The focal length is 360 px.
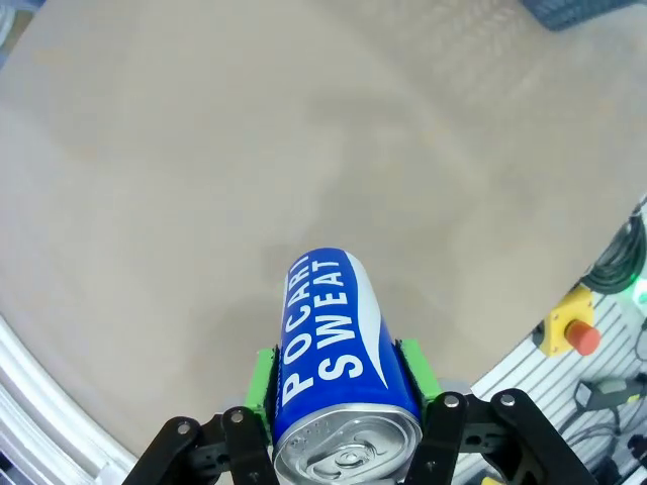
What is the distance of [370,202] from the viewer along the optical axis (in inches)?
11.11

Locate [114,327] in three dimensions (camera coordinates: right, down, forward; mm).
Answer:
(-208, 64, 307)

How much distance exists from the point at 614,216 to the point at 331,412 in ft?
1.14

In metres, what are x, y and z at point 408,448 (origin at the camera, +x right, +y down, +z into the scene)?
(0.025, 0.060, 0.104)

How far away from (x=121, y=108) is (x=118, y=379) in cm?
26.3

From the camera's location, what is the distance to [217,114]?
26.4 centimetres

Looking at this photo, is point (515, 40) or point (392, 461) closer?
point (392, 461)

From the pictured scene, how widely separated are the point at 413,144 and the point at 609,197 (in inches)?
8.18

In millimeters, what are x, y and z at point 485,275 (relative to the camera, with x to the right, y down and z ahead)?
(134, 12, 297)

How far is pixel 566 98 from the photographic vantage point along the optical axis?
0.850 ft

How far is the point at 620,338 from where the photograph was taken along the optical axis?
1.533 feet

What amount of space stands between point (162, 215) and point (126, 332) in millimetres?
122

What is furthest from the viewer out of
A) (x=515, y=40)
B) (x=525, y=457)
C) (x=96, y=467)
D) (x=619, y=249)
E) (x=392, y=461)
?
(x=619, y=249)

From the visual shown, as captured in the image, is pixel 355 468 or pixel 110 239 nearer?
pixel 355 468

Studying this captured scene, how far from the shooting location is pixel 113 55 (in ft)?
0.81

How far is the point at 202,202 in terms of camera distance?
0.28m

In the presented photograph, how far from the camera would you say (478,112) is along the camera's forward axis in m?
0.27

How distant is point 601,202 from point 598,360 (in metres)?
0.35

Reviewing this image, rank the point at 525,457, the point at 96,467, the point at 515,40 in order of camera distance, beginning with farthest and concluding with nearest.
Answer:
the point at 96,467, the point at 515,40, the point at 525,457

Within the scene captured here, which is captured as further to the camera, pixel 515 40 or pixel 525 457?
pixel 515 40

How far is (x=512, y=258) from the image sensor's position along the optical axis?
0.29 m

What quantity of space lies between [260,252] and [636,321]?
1.985 ft

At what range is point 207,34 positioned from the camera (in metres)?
0.25
